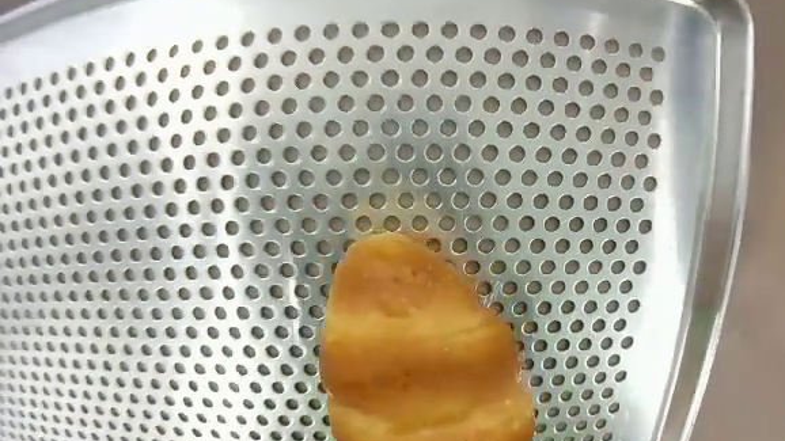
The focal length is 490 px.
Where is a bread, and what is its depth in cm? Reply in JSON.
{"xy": [429, 400], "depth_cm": 10.0}
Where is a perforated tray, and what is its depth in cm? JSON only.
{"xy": [215, 122], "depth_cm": 12.8}
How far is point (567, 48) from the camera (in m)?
0.13
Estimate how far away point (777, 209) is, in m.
0.15
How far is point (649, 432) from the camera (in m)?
0.18
